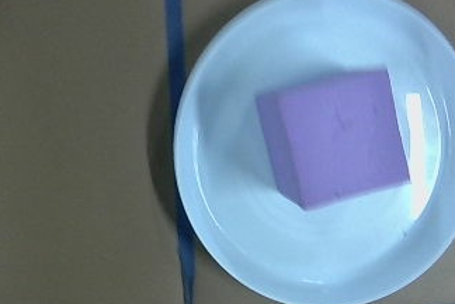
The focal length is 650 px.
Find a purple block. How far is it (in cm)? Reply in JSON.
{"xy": [329, 127], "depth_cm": 33.1}
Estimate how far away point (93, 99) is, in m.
0.38
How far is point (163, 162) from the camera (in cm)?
38.7
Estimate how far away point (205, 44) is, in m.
0.38
